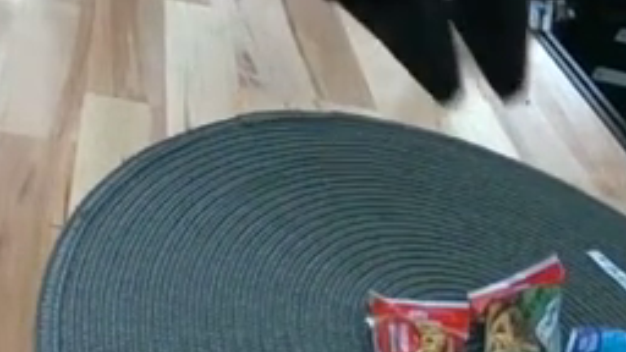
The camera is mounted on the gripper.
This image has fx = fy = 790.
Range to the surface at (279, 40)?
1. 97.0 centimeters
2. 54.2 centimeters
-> 2. 54.2 centimeters
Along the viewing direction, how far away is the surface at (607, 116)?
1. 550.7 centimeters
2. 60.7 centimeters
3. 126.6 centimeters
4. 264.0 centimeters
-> 2. 60.7 centimeters
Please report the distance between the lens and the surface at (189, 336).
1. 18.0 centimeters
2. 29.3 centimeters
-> 2. 29.3 centimeters
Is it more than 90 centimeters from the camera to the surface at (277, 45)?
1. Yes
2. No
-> 2. No
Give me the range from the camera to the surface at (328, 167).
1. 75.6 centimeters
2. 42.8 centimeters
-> 2. 42.8 centimeters
